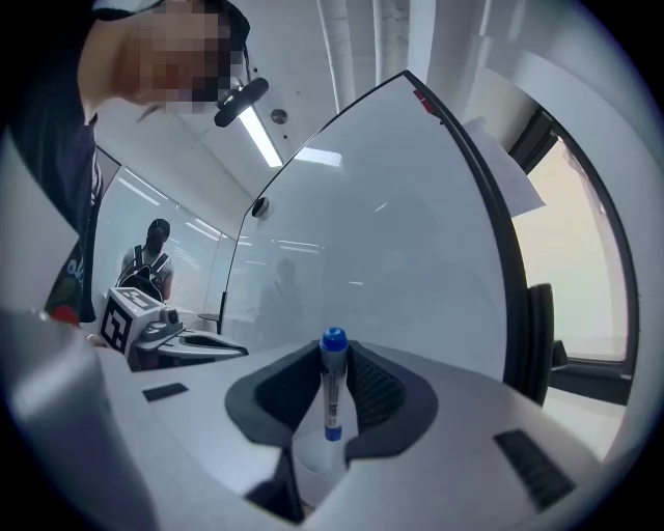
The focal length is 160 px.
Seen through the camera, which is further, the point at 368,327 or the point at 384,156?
the point at 384,156

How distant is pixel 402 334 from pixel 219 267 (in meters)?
3.75

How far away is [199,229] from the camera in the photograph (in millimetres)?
2491

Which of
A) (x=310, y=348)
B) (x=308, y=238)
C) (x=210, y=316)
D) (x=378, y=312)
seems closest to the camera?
(x=310, y=348)

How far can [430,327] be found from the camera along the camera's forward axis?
134mm

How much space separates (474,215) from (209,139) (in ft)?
11.81

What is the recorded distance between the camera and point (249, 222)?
85.4 cm

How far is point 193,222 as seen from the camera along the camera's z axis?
2358 mm

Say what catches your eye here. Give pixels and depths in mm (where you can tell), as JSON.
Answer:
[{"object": "marker", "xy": [333, 399], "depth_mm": 107}, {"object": "pale round cup", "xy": [314, 468]}]

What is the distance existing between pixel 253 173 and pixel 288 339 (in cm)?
346.3

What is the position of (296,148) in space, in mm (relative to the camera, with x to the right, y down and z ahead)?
(-609, -1864, 2153)

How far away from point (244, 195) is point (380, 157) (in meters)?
3.94

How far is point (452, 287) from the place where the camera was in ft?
0.42

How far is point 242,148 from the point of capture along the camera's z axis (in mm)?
2129

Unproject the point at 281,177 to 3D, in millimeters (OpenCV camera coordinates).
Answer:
(-230, -381, 620)

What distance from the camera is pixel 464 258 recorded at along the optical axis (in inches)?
4.94

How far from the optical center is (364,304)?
0.635 feet

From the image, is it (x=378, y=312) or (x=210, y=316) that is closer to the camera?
(x=378, y=312)
